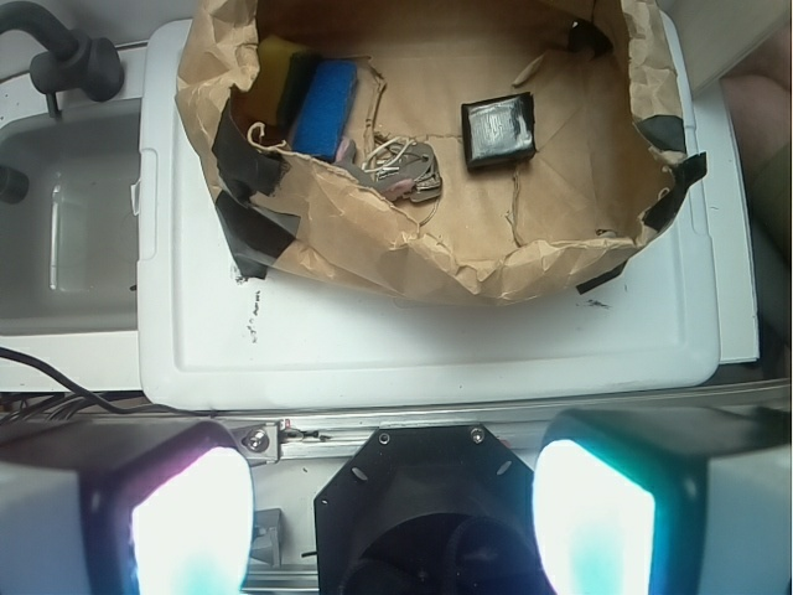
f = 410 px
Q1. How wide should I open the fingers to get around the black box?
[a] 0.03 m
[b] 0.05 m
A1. [b] 0.05 m

